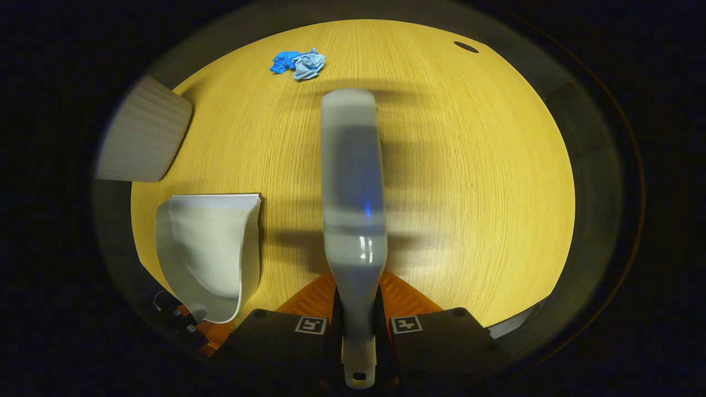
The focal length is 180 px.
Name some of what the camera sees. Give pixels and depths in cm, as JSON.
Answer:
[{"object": "broom", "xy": [353, 182], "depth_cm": 8.7}]

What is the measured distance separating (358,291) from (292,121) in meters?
0.186

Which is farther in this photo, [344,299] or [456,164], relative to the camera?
[456,164]

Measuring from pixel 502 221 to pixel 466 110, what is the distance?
0.477 feet

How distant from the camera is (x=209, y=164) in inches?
6.74

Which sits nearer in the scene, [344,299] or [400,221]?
[344,299]

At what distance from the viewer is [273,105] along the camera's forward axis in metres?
0.166

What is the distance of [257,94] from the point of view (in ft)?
0.557

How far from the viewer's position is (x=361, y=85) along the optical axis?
0.514 feet

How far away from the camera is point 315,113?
0.160 m

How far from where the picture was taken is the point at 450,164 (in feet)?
0.474

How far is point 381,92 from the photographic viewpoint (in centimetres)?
15.4

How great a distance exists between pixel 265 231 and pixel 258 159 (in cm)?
8.7

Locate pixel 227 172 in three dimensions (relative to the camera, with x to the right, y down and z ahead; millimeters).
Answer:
(-150, -40, 167)

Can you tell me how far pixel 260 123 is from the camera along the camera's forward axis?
0.166 metres

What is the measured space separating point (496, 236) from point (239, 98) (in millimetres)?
384

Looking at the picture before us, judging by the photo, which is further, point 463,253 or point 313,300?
point 463,253

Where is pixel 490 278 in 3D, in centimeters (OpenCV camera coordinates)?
(15.0, 9.5, 13.4)
